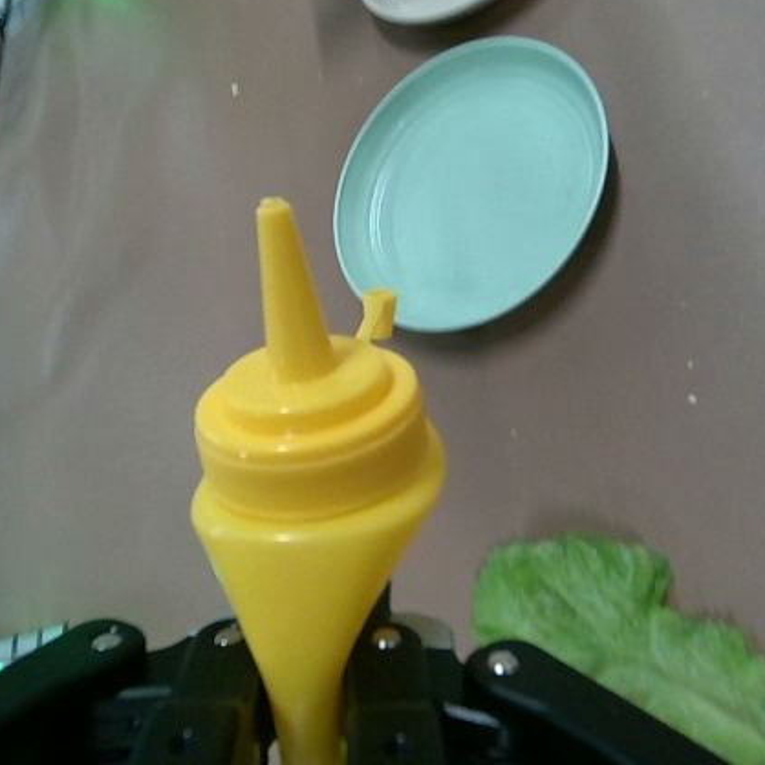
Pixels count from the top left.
relative to the plate @ (471, 183), is the yellow squeeze bottle left or right in the picture?
Answer:
left
how far and which way, in camera directions (left/right, up/down, forward/back), is the plate @ (471, 183) from the lettuce leaf @ (581, 599)? (in m)
Answer:
left by 0.042 meters, then up by 0.231 meters, then forward by 0.120 meters
If someone dragged the plate @ (471, 183) to the yellow squeeze bottle, would that drag bring the object closer to the camera or farther from it?
Answer:
closer
Would a finger opening of 0.1 meters be too small for the plate @ (471, 183)? Write 1 for yes and 0 for no.
Answer:
1
With respect to the picture, does the yellow squeeze bottle head down or up to reach the lettuce leaf?
Answer:
down
